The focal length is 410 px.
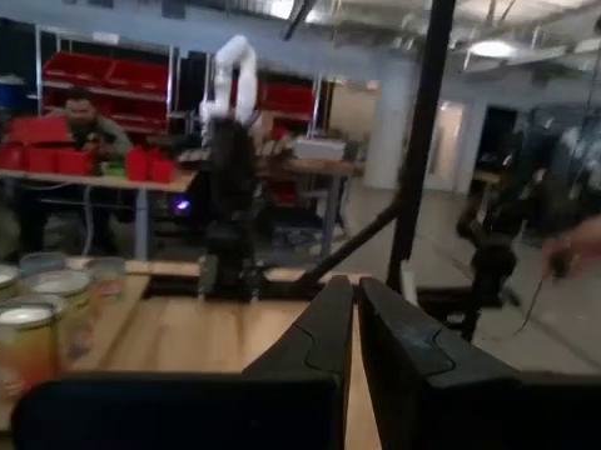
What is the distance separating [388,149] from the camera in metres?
5.482

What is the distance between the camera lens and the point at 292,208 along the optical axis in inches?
127.50

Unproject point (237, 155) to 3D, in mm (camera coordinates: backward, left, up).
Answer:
(-691, 105, 117)

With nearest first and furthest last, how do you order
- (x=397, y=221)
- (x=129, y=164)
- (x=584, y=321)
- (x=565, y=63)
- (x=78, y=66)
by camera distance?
(x=397, y=221) < (x=129, y=164) < (x=584, y=321) < (x=78, y=66) < (x=565, y=63)

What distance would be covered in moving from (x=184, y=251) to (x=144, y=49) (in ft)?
7.466

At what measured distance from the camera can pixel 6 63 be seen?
395.7 cm

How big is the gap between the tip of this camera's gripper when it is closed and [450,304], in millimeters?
907

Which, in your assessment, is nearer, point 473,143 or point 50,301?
point 50,301

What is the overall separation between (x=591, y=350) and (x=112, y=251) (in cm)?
355.6

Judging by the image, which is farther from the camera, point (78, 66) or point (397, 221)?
point (78, 66)

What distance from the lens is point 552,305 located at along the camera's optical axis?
338.5 cm

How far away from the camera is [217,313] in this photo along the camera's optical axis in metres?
0.795

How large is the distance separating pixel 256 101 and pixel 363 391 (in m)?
2.046

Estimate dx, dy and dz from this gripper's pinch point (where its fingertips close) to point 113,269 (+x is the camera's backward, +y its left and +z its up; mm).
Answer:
(-594, 332, -55)

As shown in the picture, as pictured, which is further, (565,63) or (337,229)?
(565,63)

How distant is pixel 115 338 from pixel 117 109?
403.4cm

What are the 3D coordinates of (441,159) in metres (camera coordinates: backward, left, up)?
(-5.252, -1.861, 0.867)

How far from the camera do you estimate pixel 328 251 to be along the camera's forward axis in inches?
105.32

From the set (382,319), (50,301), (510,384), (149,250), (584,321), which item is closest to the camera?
(510,384)

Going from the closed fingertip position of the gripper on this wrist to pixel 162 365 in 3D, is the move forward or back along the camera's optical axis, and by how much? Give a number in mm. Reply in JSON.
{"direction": "forward", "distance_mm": 505}

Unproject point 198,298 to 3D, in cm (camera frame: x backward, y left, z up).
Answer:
(-84.7, 20.9, -15.1)

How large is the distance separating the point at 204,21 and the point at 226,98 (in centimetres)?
272.5

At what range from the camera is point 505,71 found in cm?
498.9

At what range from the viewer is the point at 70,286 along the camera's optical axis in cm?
51.3

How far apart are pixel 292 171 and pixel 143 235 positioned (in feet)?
3.631

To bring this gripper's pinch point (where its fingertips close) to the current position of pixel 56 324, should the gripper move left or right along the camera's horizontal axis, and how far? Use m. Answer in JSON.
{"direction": "left", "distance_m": 0.274}

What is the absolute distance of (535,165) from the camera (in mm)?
5056
